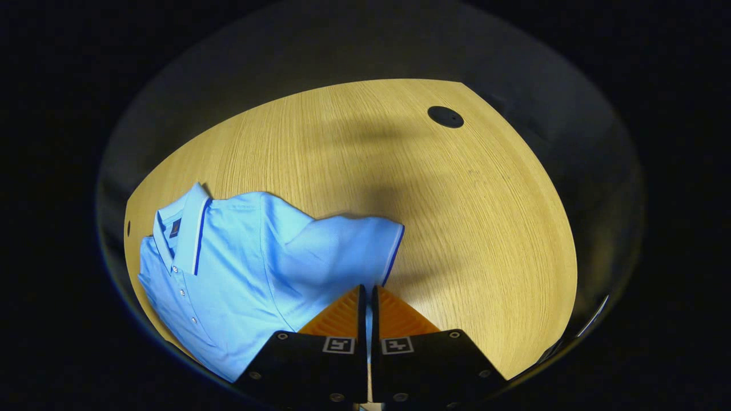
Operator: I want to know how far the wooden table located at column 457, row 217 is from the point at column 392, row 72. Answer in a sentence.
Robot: The straight-line distance between the wooden table located at column 457, row 217 and the point at column 392, row 72 is 0.302 meters.
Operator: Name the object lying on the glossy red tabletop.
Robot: The tabletop is light wood, not red; a shirt lies on it.
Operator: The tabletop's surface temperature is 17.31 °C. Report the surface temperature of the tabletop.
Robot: 17.31 °C
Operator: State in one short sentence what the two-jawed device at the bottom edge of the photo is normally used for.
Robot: It is used to grasp and hold objects.
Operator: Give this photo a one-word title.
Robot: Laundry
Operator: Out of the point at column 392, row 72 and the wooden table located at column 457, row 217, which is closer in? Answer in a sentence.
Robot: Of the point at column 392, row 72 and the wooden table located at column 457, row 217, nearest the camera position is the wooden table located at column 457, row 217.
